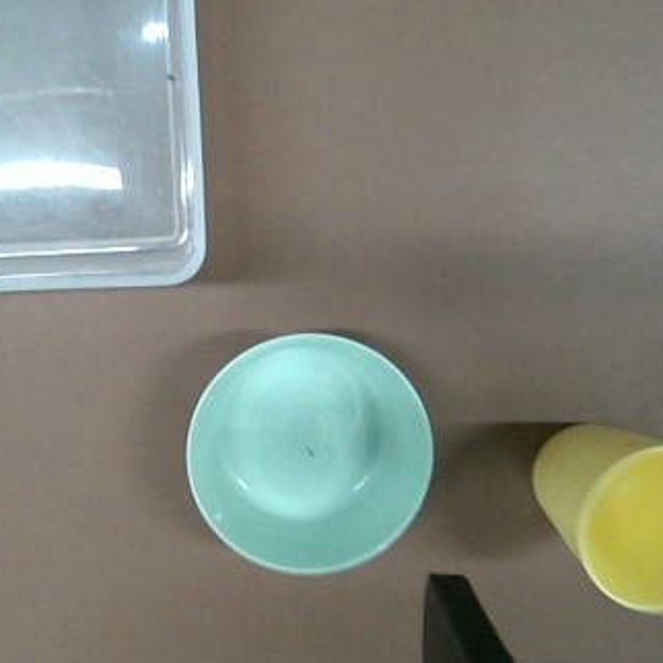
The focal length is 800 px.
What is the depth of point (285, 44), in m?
0.41
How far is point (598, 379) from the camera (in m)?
0.43
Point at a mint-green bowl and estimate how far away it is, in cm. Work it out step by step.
Pixel: (307, 439)
Endpoints: (188, 454), (433, 454)
Span in pixels = 433 - 188 = 245 px
Physical span: about 12.2 cm
Distance = focal length * physical span / span in pixels = 800 * 12.2 / 245 = 39.8 cm
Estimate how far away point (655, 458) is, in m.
0.40
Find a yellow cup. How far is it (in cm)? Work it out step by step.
Pixel: (651, 511)
Endpoints: (615, 600), (658, 441)
Span in pixels = sqrt((658 - 615)^2 + (600 - 441)^2) = 165 px
Physical span: about 7.6 cm
Distance = focal length * physical span / span in pixels = 800 * 7.6 / 165 = 36.8 cm
